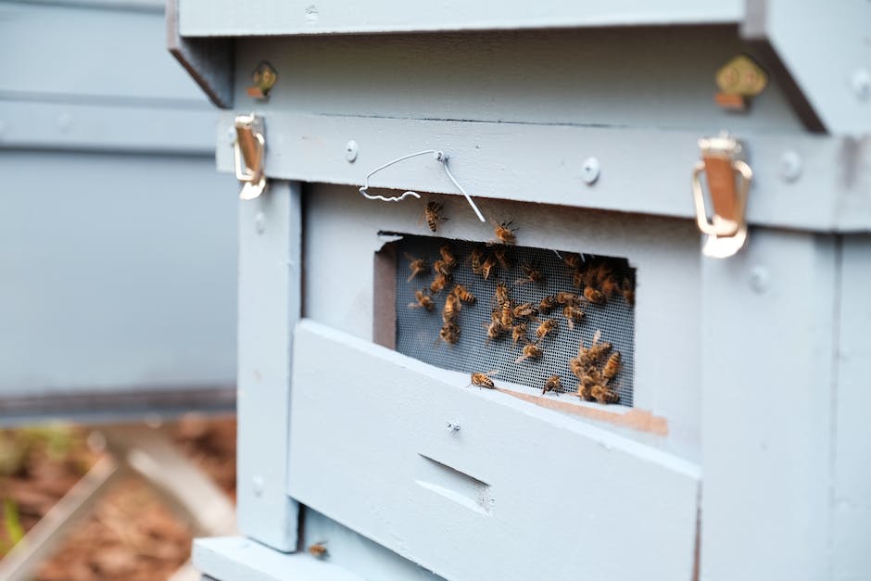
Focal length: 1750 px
### How far away from the viewer does point 616,94 sit? A rough figure will do. Reply in plain English.
Point 616,94 lies at roughly 31 in from the camera.

### How far away from the viewer does the wire mesh screen sit? A rough figure will do. Reply in plain English.
The wire mesh screen lies at roughly 36 in from the camera.

### How far away from the viewer does the metal latch at 722,195 sit? A rough figure will do. Reply in plain English.
The metal latch at 722,195 lies at roughly 29 in from the camera.

